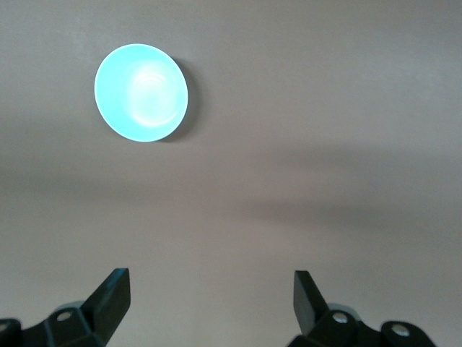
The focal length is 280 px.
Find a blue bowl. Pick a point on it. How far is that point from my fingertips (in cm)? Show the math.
Where the fingertips would meet: pixel (214, 276), depth ≈ 16.4 cm
Blue bowl: pixel (140, 83), depth ≈ 38.4 cm
Ahead = object depth − fingertip depth = 38.4 − 16.4 = 22.0 cm
Right of the fingertips ≈ -11.7 cm
Down from the fingertips ≈ -18.5 cm
Distance = √(ahead² + right² + down²) = √(22.0² + (-11.7)² + (-18.5)²) = 31.0 cm
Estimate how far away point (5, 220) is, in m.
0.460
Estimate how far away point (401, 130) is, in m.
0.401
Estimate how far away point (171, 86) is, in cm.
38.4
